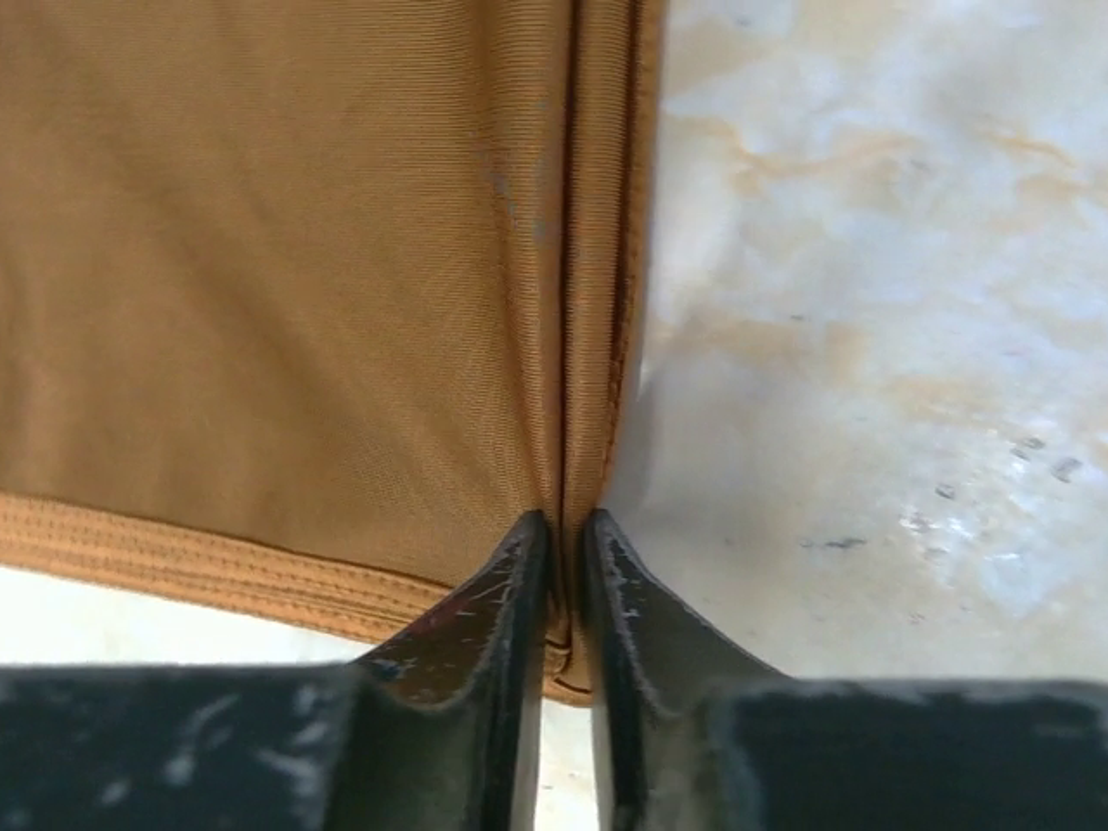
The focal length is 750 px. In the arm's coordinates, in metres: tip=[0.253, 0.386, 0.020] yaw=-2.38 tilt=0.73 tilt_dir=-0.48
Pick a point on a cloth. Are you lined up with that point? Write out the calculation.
Cloth: at (248, 224)
Where the gripper would land if it went straight down: (572, 518)
Gap right in the image ≈ -0.071 m
Gap up in the image ≈ 0.058 m
Image right, in the arm's axes = (cos(yaw), sin(yaw)) = (cos(-2.38), sin(-2.38)) = (-0.724, -0.690)
Image up, in the arm's axes = (-sin(yaw), cos(yaw)) = (0.690, -0.724)
Move = gap right * image right + gap up * image up = -0.071 * (-0.724, -0.690) + 0.058 * (0.690, -0.724) = (0.091, 0.007) m
Target = tip + move = (0.253, 0.386) + (0.091, 0.007) = (0.344, 0.393) m
Distance to move = sqrt(0.091^2 + 0.007^2) = 0.091 m
Lined up (within 0.02 m)? 0.091 >= 0.02, so no
